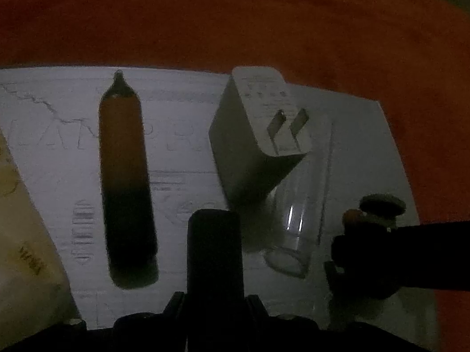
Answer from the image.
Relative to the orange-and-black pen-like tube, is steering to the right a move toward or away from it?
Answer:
away from
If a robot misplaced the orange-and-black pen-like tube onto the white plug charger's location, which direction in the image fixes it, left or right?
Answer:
left
